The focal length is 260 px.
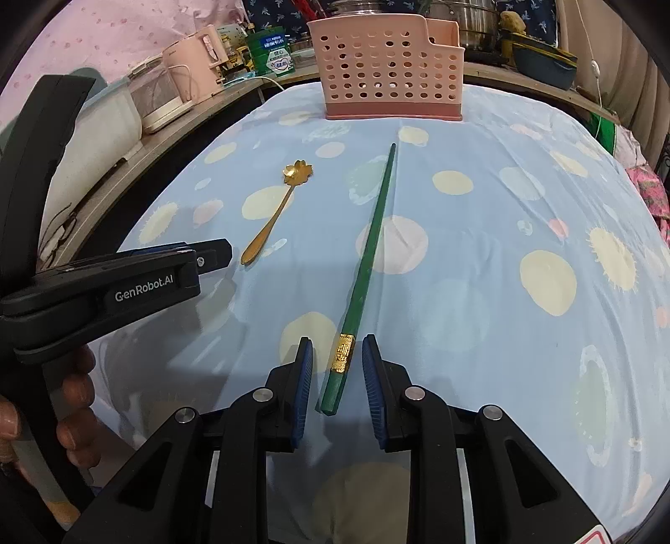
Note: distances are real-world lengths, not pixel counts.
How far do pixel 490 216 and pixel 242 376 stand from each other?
190 millimetres

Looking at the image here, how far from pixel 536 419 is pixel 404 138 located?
265 millimetres

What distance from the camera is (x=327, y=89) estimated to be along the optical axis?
26.6 centimetres

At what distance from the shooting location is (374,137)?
0.244 meters

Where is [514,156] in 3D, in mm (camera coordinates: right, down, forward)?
(181, -127, 195)

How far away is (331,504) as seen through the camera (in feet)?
0.270

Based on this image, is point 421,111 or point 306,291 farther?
point 421,111

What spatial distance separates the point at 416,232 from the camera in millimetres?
161

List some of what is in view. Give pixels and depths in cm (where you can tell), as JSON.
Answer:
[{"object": "spoon", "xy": [268, 222], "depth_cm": 19.3}, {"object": "green chopstick", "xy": [372, 234], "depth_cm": 16.4}, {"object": "blue dish", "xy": [545, 63]}, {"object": "pink perforated utensil holder", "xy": [389, 67], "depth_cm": 22.2}]

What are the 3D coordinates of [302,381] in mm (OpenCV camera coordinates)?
(-13, 38, 93)

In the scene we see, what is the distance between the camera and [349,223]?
0.576ft

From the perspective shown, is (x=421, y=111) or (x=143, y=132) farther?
(x=143, y=132)

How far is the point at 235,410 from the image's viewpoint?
6.8 centimetres

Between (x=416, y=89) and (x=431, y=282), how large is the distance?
0.259 meters

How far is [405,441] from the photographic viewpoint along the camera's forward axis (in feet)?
0.211

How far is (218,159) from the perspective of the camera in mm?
293

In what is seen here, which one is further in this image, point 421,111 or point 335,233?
point 421,111

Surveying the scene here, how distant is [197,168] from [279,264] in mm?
250
